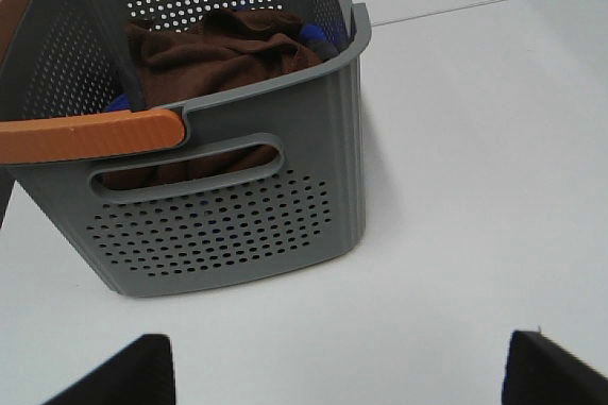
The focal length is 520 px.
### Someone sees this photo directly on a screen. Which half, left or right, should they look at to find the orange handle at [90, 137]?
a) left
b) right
a) left

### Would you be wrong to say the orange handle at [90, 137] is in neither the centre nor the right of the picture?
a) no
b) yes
a) no

